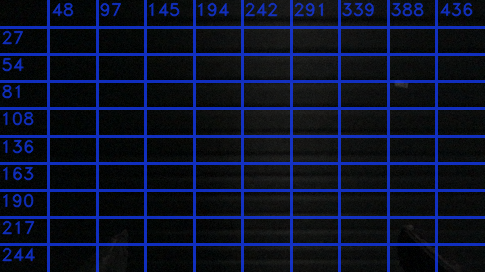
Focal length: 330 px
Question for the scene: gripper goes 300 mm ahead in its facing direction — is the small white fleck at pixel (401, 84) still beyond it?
No.
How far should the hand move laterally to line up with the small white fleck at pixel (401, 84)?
132 mm right.
